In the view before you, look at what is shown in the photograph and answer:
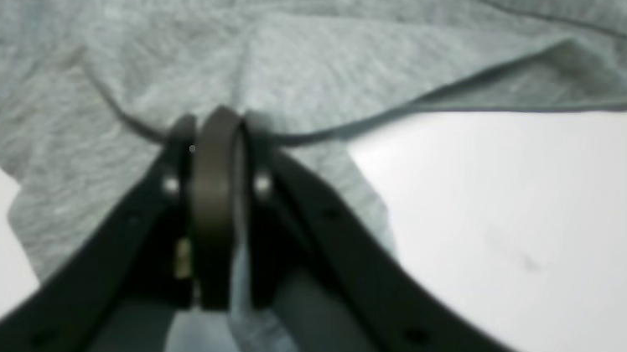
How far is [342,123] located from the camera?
139 mm

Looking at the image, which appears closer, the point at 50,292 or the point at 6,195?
the point at 50,292

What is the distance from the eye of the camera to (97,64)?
13.7cm

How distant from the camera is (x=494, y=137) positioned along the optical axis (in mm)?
163

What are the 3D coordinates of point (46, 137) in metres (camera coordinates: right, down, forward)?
(-0.087, -0.013, 0.138)

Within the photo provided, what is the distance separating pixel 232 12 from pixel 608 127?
0.13m

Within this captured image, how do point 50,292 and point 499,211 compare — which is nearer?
point 50,292

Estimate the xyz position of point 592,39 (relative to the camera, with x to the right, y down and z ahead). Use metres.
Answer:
(0.081, -0.041, 0.152)

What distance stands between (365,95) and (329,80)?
0.01m

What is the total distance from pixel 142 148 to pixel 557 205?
0.443 feet

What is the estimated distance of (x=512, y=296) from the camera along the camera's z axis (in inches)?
6.36

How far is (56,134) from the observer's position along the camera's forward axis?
138 mm

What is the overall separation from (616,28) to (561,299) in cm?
8.5

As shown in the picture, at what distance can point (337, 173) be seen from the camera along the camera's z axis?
0.14 m

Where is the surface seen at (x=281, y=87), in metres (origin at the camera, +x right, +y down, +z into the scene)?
(-0.010, -0.027, 0.138)

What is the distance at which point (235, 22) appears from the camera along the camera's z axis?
0.15 m

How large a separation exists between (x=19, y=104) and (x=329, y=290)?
0.13 meters

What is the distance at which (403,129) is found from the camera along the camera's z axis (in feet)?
0.52

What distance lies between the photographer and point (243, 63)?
0.461 ft

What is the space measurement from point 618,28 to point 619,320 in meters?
0.09

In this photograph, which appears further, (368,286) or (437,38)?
(437,38)
